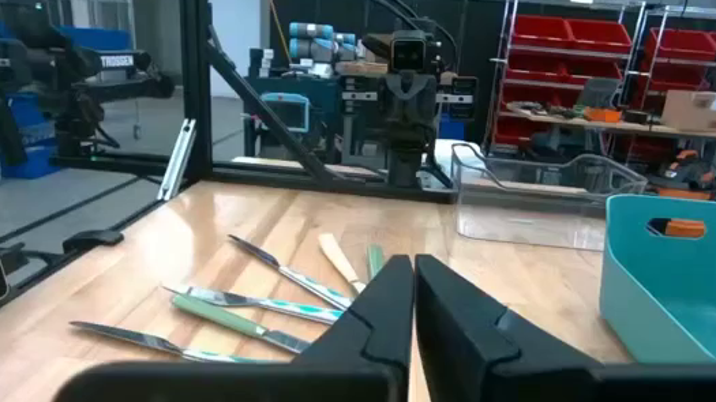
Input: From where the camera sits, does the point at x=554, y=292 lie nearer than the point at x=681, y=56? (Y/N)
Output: Y
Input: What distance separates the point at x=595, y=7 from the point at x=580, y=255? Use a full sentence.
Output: Going straight from the point at x=595, y=7 to the point at x=580, y=255 covers 431.1 centimeters.
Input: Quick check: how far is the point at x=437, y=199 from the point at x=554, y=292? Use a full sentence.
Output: The distance of the point at x=437, y=199 from the point at x=554, y=292 is about 28.7 centimeters.
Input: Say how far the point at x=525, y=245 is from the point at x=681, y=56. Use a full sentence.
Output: The point at x=681, y=56 lies at a distance from the point at x=525, y=245 of about 443.2 centimeters.
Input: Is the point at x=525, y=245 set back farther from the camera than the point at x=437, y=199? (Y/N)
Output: N
